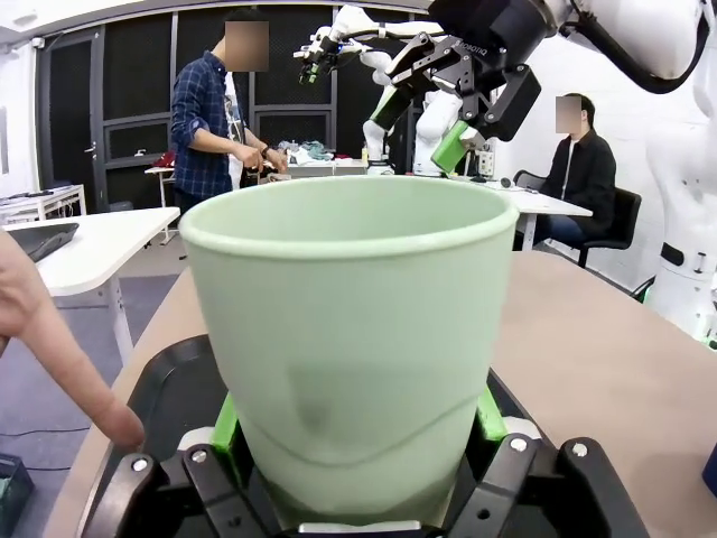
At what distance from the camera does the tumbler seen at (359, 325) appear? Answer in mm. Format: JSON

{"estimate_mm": 70}

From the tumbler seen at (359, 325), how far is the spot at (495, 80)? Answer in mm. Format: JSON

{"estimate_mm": 287}

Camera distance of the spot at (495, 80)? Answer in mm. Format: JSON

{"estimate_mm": 280}

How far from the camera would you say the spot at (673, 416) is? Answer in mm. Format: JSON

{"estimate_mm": 240}

